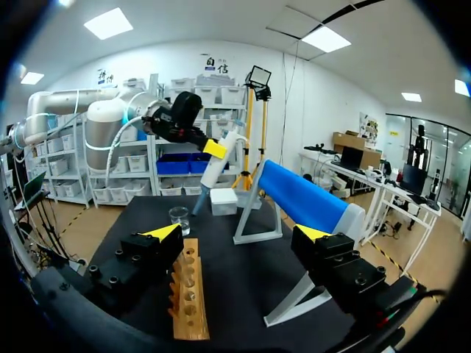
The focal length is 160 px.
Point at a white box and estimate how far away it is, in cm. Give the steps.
Pixel: (223, 198)
Edges: (211, 202), (237, 201)
Apparent size = √((237 − 211)² + (202 − 201)²) = 26 px
True size ≈ 10.5 cm
Distance = focal length × true size / apparent size = 160 × 10.5 / 26 = 64.6 cm
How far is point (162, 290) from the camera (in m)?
0.253
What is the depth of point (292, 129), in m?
2.617
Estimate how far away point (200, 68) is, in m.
1.975
